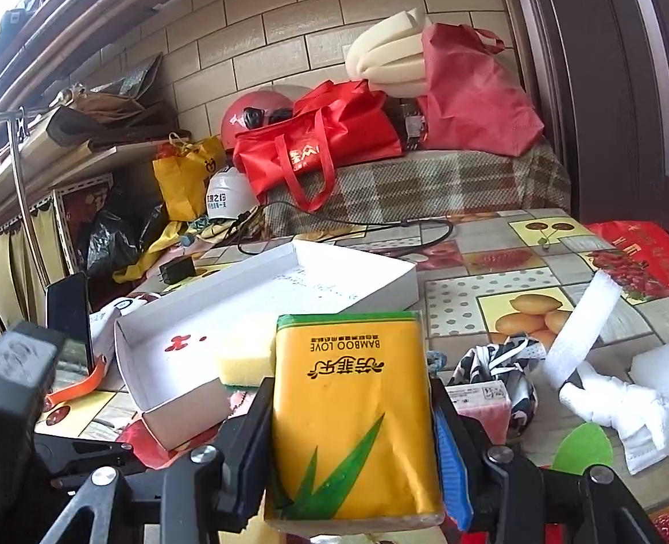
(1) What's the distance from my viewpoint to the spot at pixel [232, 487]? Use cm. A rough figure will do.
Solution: 7 centimetres.
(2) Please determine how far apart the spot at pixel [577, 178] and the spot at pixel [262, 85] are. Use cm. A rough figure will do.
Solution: 100 centimetres.
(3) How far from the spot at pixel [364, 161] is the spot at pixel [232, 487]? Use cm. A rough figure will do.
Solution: 80 centimetres.
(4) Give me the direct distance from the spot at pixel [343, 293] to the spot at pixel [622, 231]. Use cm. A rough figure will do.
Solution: 64 centimetres.
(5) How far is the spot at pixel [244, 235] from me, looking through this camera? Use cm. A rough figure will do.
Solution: 96 centimetres.
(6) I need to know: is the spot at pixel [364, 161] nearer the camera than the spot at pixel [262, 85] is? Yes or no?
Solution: Yes.
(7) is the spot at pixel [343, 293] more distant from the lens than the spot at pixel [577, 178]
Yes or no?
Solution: No.
